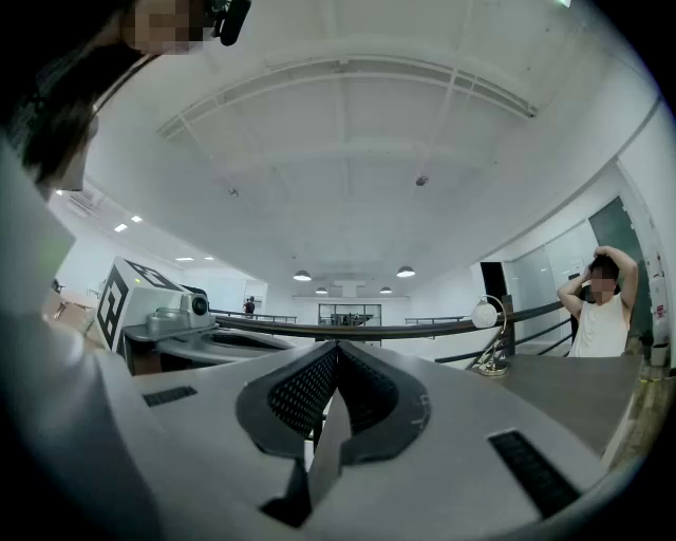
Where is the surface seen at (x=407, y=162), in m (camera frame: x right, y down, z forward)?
(1.192, -1.800, 2.377)

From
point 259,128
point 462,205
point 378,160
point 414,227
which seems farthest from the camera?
point 414,227

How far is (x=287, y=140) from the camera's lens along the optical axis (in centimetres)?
209.5

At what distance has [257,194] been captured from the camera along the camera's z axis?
9.911 ft

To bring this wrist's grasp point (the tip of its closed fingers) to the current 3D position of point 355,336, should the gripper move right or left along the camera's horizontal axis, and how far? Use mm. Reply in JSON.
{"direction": "right", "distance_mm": 103}

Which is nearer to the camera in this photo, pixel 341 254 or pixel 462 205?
pixel 462 205

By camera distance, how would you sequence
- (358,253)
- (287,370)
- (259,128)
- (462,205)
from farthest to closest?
(358,253)
(462,205)
(259,128)
(287,370)

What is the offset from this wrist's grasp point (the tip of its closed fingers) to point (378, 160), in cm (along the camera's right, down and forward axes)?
(69.2, -186.2, 230.4)

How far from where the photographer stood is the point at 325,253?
5037 mm

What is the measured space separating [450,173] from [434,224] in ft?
4.755

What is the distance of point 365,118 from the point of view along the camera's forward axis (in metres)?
1.809

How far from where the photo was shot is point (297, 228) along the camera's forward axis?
4058 mm

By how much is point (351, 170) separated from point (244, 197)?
230.5 cm

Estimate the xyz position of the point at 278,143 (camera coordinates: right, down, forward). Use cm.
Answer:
(-97.5, -197.9, 212.4)

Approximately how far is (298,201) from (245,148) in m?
1.470

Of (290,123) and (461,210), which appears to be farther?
(461,210)

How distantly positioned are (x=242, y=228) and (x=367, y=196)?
3064 mm

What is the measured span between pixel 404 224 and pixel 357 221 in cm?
117.2

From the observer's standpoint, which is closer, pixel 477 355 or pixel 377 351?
pixel 377 351

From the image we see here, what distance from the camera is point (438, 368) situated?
0.198ft

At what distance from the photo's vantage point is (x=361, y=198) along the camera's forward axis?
3184 mm

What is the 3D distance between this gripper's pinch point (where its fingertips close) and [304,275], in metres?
4.521

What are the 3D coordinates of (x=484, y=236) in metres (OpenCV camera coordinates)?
(3.000, -0.606, 2.595)

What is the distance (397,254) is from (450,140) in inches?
135.36

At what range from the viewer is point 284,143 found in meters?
2.133

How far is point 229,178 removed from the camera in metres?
2.542

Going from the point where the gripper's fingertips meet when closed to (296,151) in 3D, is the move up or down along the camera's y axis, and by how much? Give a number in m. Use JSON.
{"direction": "up", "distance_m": 1.958}
